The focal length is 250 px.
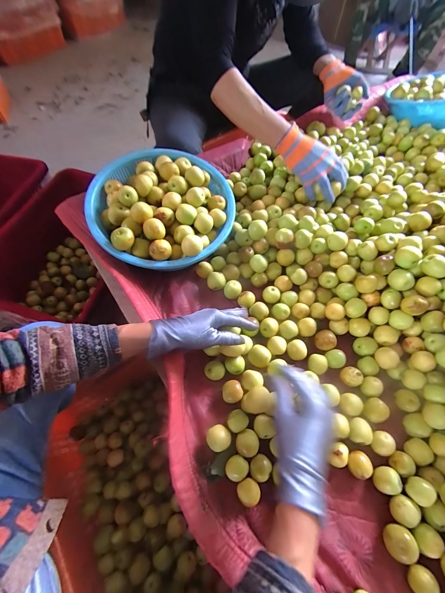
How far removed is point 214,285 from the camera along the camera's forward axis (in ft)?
1.605

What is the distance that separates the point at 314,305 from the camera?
48.0 cm

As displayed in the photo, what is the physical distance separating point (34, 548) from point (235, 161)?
78.7cm

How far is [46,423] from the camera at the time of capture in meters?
0.381

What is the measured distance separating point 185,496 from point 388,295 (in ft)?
1.449

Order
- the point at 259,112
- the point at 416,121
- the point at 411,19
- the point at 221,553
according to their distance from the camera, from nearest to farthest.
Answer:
the point at 221,553 → the point at 259,112 → the point at 416,121 → the point at 411,19

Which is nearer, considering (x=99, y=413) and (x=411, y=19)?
(x=99, y=413)

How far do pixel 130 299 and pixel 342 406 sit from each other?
0.375m

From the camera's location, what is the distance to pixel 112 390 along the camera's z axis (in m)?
0.600

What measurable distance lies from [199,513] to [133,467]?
0.268 m

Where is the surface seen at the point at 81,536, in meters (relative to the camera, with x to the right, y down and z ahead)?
(-0.245, 0.418, 0.440)

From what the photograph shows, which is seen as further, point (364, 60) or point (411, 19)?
point (364, 60)

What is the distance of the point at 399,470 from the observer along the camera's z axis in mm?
355

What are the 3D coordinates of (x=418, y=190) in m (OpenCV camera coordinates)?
(0.441, -0.238, 0.569)

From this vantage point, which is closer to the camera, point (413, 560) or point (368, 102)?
point (413, 560)

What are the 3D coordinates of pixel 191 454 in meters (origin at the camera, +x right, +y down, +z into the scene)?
(-0.044, 0.226, 0.361)

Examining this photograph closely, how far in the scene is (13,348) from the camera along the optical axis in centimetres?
28.5

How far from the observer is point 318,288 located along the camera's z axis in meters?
0.503

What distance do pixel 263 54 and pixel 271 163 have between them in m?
0.470

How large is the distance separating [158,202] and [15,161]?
2.344 feet

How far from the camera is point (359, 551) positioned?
32.6 cm

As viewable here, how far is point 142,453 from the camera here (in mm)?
548

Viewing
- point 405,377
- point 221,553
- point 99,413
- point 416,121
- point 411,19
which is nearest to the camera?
point 221,553
